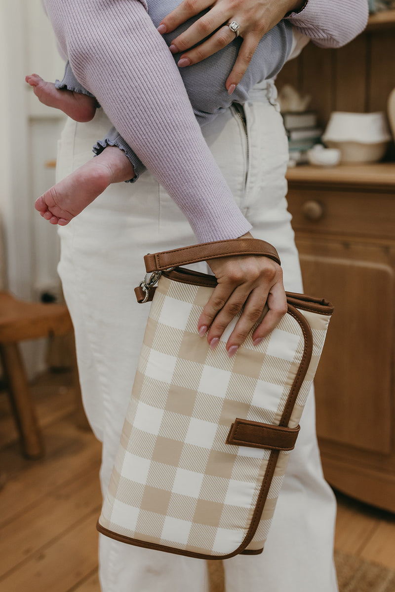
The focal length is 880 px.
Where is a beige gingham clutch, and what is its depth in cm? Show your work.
Position in the image: (208, 417)
Endpoints: (180, 551), (249, 239)
Size in the image = √((249 − 180)² + (551 − 239)²) = 320 px
Real size ≈ 33.0 cm
Depth = focal length × real size ÷ size in the image = 880 × 33.0 ÷ 320 = 90.8 cm
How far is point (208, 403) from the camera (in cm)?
90.1
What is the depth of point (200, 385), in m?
0.899
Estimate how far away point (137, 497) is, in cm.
92.6
